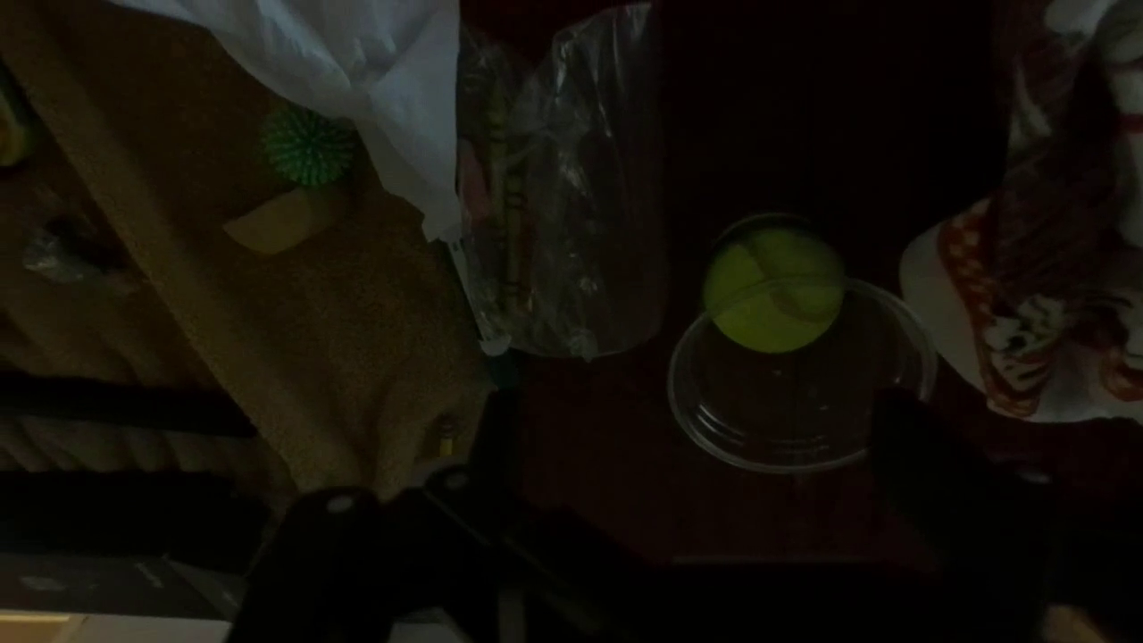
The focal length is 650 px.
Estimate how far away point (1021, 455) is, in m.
0.388
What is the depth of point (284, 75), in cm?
25.8
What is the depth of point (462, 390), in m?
0.403
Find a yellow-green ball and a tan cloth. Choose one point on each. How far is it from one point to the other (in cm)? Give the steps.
Yellow-green ball: at (780, 318), depth: about 28.4 cm
Tan cloth: at (327, 327), depth: about 38.1 cm
Difference in the image plane: about 23.4 cm
Depth difference = 38.1 - 28.4 = 9.7 cm
Straight-line distance = sqrt(difference in the image plane^2 + depth difference^2) = sqrt(23.4^2 + 9.7^2) = 25.3 cm
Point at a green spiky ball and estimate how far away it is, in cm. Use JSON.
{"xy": [307, 144], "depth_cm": 29.0}
